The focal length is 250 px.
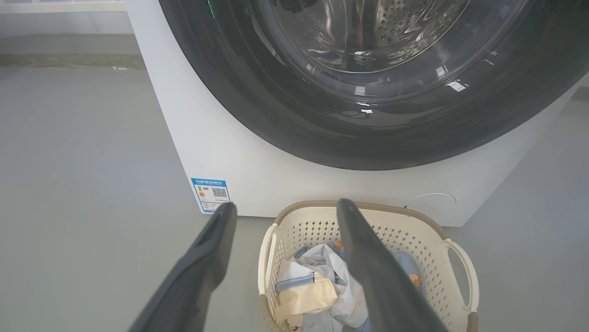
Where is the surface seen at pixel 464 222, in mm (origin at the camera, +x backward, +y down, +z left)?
(-541, 120, -360)

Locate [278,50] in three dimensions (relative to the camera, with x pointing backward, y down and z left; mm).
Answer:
(-302, -137, 19)

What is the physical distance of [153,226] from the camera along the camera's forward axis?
552 mm

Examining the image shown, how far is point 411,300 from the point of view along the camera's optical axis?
0.208 feet

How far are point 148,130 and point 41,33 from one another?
2.463 ft

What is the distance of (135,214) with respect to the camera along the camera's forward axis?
0.574m

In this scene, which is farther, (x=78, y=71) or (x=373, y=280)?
(x=78, y=71)

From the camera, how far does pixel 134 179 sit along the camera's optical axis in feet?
2.104

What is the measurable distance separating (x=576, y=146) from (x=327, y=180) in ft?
2.973

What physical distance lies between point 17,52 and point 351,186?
1340mm

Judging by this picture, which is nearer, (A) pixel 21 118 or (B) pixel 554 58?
(B) pixel 554 58

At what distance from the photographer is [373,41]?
0.331 m

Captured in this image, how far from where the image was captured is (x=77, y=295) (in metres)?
0.449

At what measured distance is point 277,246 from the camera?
1.334ft

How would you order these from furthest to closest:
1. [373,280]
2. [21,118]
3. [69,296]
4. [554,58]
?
[21,118]
[69,296]
[554,58]
[373,280]

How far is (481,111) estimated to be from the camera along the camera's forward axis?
30.1cm

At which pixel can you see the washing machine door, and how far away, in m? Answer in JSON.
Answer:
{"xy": [376, 131], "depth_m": 0.339}

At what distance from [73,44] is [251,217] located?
1032 mm
